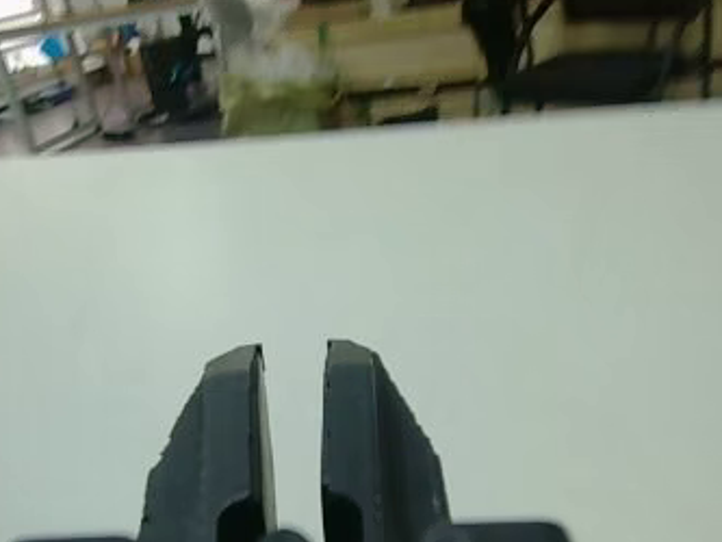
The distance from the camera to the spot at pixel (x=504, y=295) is 0.335 m.
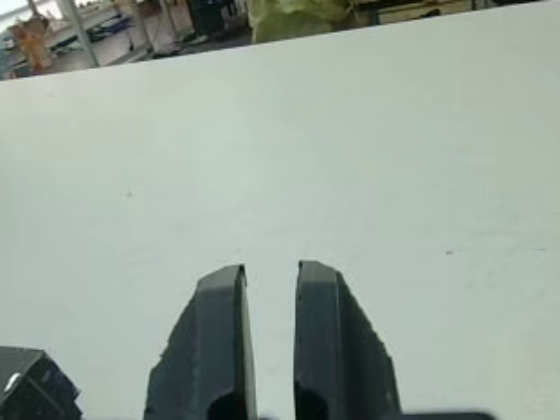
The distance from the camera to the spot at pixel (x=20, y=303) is 0.285 m.
